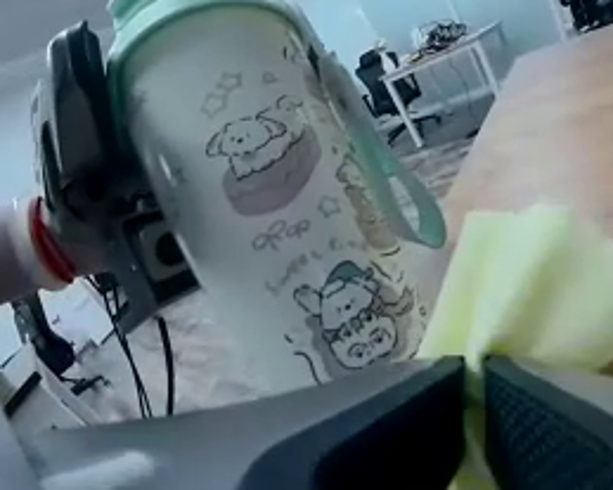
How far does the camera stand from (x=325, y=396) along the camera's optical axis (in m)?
0.086

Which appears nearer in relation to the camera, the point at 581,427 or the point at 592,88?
the point at 581,427

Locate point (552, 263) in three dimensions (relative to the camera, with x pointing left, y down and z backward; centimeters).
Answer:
(-7.5, 0.9, -9.4)

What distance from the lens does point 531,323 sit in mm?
95

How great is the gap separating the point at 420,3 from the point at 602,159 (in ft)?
13.855

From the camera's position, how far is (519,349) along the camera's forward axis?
9.6 cm

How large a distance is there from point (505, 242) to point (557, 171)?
0.577 feet

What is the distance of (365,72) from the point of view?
3622 millimetres

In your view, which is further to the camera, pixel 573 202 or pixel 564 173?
pixel 564 173

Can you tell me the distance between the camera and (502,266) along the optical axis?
10.2 cm

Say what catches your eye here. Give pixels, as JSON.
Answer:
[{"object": "container", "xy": [259, 197]}]

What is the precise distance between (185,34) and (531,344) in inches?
6.20

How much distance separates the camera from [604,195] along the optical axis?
0.166 meters

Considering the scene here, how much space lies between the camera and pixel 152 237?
19.9 centimetres

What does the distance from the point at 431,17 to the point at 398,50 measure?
0.602 metres

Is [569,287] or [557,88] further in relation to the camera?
[557,88]

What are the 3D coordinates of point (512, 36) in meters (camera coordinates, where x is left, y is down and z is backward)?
(-2.030, -2.253, -2.951)

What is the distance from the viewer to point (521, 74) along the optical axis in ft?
1.687
